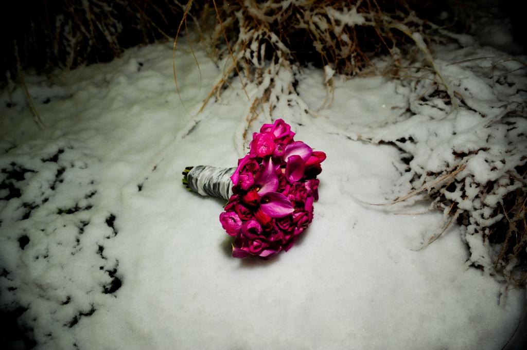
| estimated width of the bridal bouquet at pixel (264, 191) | 22 cm |
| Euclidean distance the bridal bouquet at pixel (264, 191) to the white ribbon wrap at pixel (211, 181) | 13 cm |
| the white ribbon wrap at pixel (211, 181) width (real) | 6 cm |
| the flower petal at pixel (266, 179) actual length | 6 cm |
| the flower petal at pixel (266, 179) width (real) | 3 cm |
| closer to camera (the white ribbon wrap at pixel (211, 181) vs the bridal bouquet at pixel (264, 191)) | the bridal bouquet |
